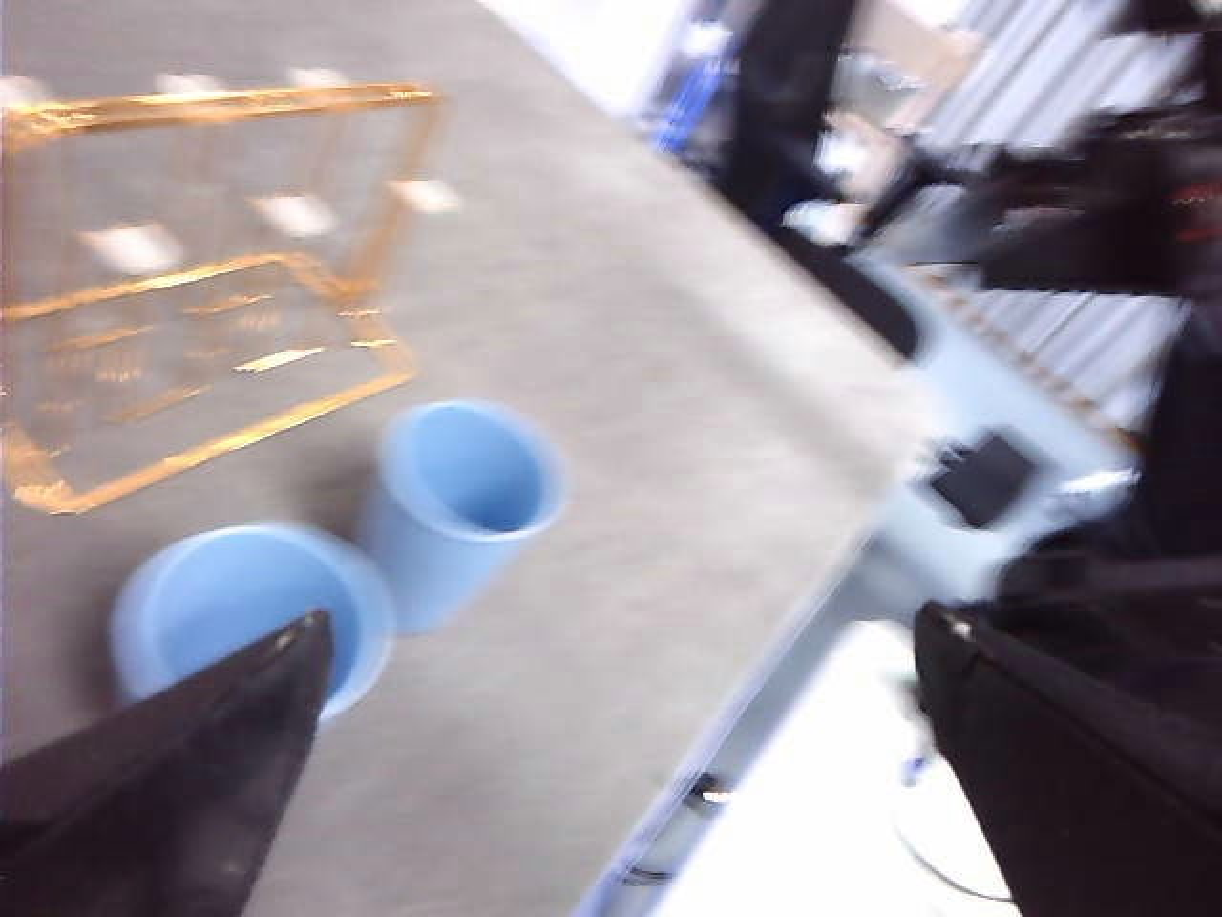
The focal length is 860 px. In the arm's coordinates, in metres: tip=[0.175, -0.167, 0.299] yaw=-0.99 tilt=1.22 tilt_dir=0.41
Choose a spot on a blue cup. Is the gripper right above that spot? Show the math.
Blue cup: pixel (468, 488)
Where the gripper would land: below the image
Offset right in the image ≈ 0.017 m
Offset up in the image ≈ 0.254 m
Image right, in the arm's axes = (cos(yaw), sin(yaw)) = (cos(-0.99), sin(-0.99)) = (0.549, -0.836)
Image up, in the arm's axes = (-sin(yaw), cos(yaw)) = (0.836, 0.549)
Move = offset right × image right + offset up × image up = 0.017 × (0.549, -0.836) + 0.254 × (0.836, 0.549) = (0.222, 0.125) m
Goal = tip + move = (0.175, -0.167) + (0.222, 0.125) = (0.397, -0.042) m
Distance to move = √(0.222² + 0.125²) = 0.255 m
Lined up (within 0.02 m)? 0.255 ≥ 0.02, so no
